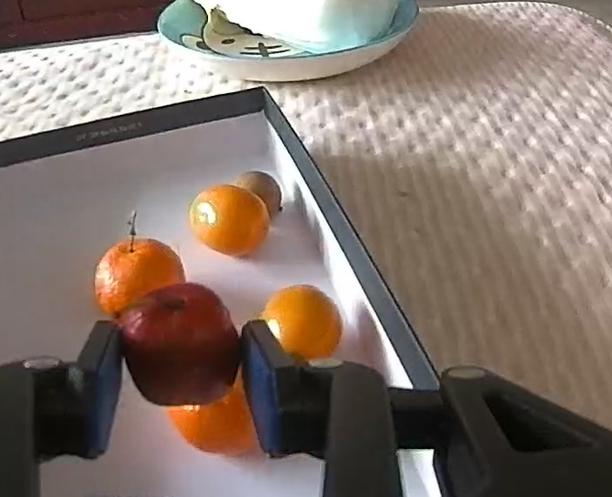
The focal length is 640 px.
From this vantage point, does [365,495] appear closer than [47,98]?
Yes

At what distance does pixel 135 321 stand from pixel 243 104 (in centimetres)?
24.8

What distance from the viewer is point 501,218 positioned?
0.319 metres

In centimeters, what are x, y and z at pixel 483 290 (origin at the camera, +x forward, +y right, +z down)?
(28.2, 8.0, 1.9)

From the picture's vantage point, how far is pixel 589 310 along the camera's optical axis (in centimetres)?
26.7

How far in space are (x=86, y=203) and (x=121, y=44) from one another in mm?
233

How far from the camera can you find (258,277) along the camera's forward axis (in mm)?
292

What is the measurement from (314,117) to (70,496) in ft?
0.906

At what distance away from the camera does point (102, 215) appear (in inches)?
12.99

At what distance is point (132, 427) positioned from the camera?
22.8cm

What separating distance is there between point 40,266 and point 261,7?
0.847 ft

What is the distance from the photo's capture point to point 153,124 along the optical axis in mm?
343

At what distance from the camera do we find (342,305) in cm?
27.3

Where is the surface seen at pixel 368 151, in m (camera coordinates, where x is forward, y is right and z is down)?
(0.374, 0.037, -0.056)

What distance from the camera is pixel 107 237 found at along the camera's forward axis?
31.6cm

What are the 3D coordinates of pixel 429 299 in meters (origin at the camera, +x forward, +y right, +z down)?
(0.280, 0.055, 0.023)

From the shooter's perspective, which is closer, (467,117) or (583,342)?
(583,342)

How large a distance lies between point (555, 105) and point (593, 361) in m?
0.216

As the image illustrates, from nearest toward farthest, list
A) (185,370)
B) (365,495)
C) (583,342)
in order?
(365,495) → (185,370) → (583,342)

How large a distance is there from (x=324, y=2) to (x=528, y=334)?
27.0 cm

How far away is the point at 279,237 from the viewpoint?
312 millimetres

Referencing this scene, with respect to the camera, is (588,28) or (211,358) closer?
(211,358)

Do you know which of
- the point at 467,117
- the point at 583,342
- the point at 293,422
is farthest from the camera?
the point at 467,117
